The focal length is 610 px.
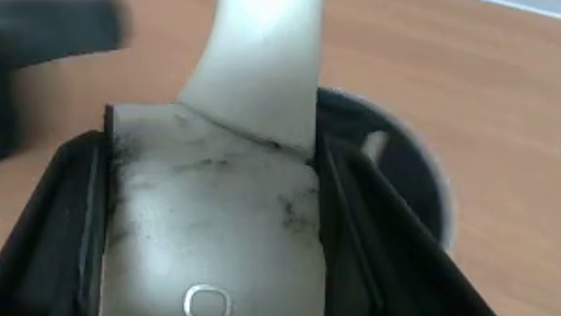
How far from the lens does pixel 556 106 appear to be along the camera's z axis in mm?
597

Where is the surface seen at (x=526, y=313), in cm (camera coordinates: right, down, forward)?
(16.7, 10.8, 45.7)

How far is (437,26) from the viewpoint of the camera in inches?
26.40

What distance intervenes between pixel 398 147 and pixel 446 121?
11.55 inches

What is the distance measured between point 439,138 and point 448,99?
53 millimetres

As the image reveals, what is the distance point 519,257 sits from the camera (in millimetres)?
488

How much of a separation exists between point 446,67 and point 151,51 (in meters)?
0.296

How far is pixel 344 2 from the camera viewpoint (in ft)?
2.291

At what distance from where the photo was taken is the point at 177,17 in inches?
26.73

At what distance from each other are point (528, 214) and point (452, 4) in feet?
0.916

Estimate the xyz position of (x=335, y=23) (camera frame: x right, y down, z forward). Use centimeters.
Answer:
(5.4, -14.3, 66.8)

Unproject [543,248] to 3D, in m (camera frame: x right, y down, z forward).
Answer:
(0.192, 0.068, 0.495)

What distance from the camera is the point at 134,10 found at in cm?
68.0

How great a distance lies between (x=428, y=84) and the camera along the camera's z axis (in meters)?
0.610

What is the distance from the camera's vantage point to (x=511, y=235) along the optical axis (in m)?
0.500

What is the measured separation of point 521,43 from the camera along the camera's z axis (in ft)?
2.145
